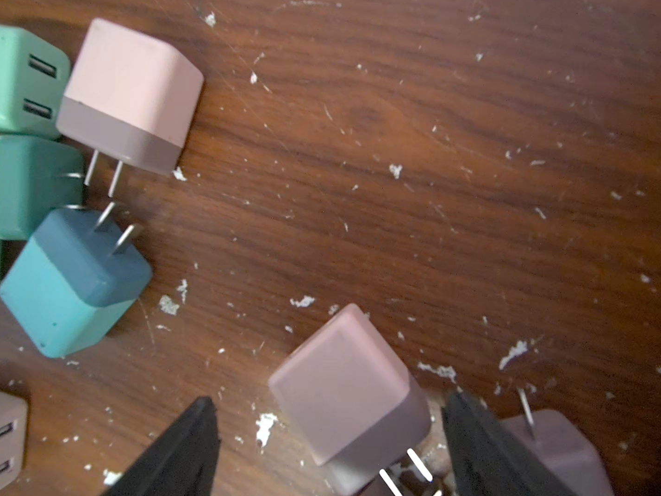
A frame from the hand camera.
Query: If a person nudged the teal-blue plug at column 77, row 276 into line with the gripper, toward which side of the image would they nudge it?
Result: right
Query: Along the gripper's pointing axis, does a displacement of 2 cm bring the fingertips beyond the plane level with the teal-blue plug?
Result: No.
